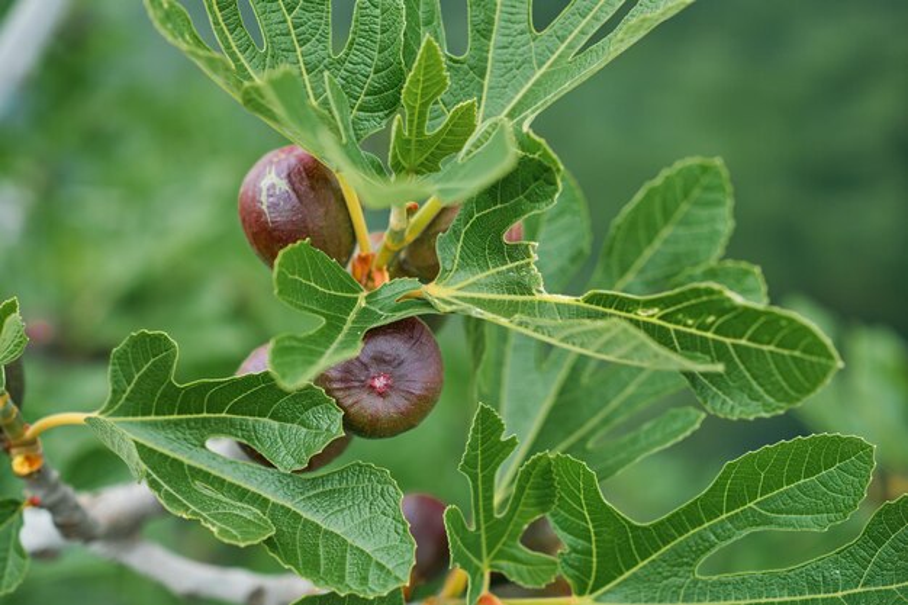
<question>What's the camera depth reading for the green leaf at x=621, y=322, in centimeters? Number only.</question>
<answer>49.5</answer>
<question>At what distance from the camera does the leaf stem at x=356, y=213 appear, in centimeters? Number only.</question>
<answer>59.3</answer>
<question>Range to the sunlit leaf at x=248, y=492, in centimeters? Number only.</question>
<answer>58.0</answer>
<question>Give an estimate of the distance between the leaf stem at x=356, y=213 and the ripe fig at x=388, y=380. I need it in centimeters. Number only.</question>
<answer>6.6</answer>
<question>Estimate the camera's range to the ripe fig at x=388, y=380. I need it in centimeters. Number only.</question>
<answer>56.8</answer>
<question>Let me know the depth of the point at x=501, y=267. I need it in centimeters. Number only.</question>
<answer>55.9</answer>
